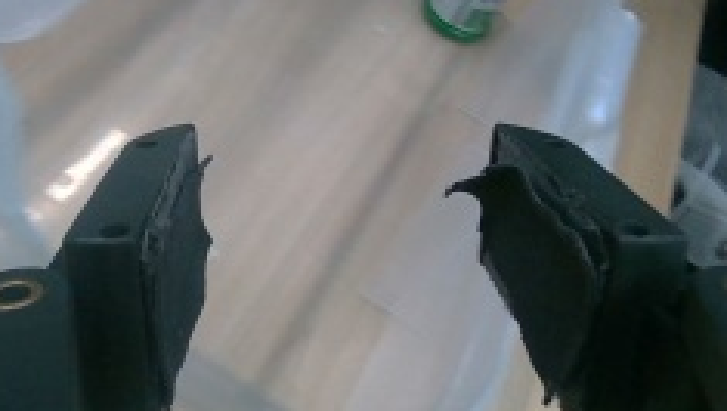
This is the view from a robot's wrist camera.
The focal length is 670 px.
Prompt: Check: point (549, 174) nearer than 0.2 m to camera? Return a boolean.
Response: True

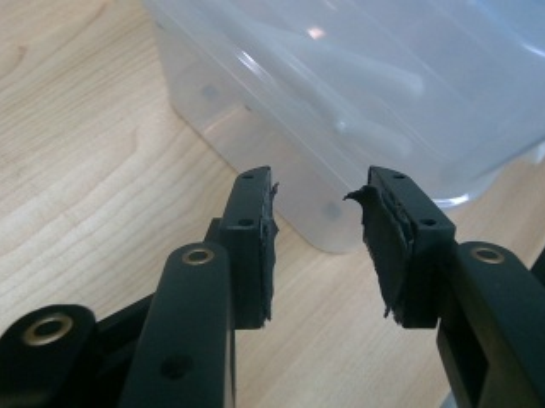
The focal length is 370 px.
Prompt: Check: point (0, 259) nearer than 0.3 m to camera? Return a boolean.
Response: True

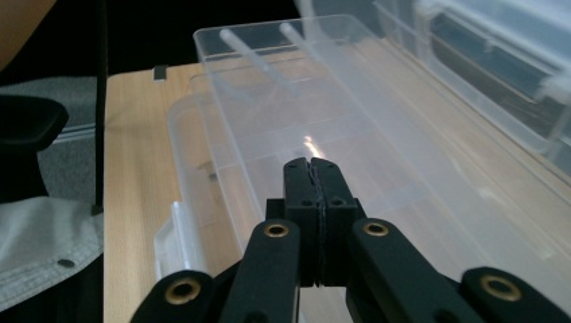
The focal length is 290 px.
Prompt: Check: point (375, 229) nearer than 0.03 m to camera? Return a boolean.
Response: False

